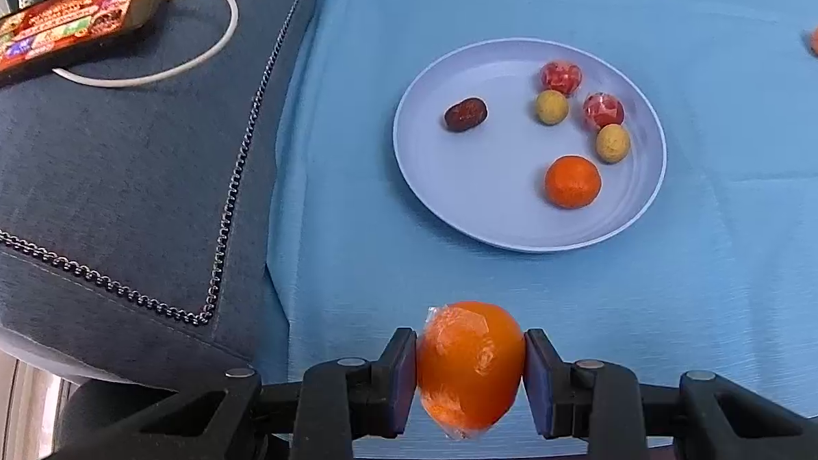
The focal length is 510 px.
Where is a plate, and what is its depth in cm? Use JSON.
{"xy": [433, 198], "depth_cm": 34.5}
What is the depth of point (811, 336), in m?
0.298
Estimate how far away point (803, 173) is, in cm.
37.1
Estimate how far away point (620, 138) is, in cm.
36.3
